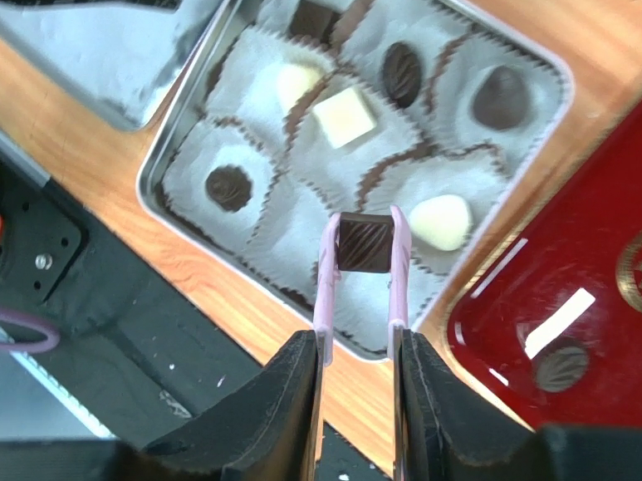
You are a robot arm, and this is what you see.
- If the arm reached for the image centre instead of the round dark chocolate near (x=500, y=101), which way would it need to shift to reach the round dark chocolate near (x=500, y=101), right or left?
- right
- Would sliding the round dark chocolate near (x=500, y=101) a little rightward in the image bring it nearer to the dark oval chocolate near (x=400, y=74)?
- no
